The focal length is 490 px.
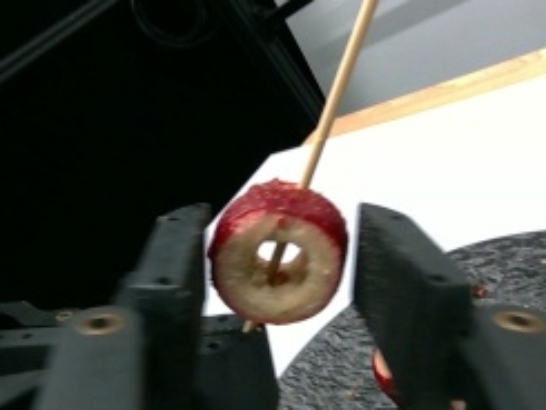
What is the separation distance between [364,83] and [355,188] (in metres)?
1.478

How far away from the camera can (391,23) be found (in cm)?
162.2

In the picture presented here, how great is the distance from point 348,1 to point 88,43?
2.815 feet

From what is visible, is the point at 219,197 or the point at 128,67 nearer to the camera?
the point at 128,67

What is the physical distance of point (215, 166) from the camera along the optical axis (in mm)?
1584

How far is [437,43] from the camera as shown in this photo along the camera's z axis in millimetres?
1588

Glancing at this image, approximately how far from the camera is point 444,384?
0.074 metres

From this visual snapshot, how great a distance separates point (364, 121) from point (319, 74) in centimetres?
137.0

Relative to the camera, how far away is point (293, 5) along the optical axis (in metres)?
1.455

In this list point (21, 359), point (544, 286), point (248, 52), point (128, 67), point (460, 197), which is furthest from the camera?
point (248, 52)

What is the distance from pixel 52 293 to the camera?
4.063ft

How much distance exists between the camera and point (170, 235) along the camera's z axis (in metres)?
0.091

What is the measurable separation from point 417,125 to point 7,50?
1.151 meters

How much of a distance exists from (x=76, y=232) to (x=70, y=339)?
1339 millimetres

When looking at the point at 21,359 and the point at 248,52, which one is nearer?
the point at 21,359

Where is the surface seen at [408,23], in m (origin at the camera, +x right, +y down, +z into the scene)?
(0.432, -0.582, 1.594)

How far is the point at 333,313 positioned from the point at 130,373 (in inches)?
10.01

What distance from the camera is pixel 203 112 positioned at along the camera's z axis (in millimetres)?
1573

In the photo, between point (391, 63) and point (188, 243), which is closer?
point (188, 243)

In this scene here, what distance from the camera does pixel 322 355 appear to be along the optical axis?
0.795 ft

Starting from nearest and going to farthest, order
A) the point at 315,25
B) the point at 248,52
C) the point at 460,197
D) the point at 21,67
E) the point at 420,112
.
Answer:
the point at 460,197 → the point at 420,112 → the point at 21,67 → the point at 248,52 → the point at 315,25

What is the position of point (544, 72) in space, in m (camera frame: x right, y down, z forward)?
(0.218, -0.107, 0.406)

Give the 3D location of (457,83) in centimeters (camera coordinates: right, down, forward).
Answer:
(18.6, -12.3, 50.4)
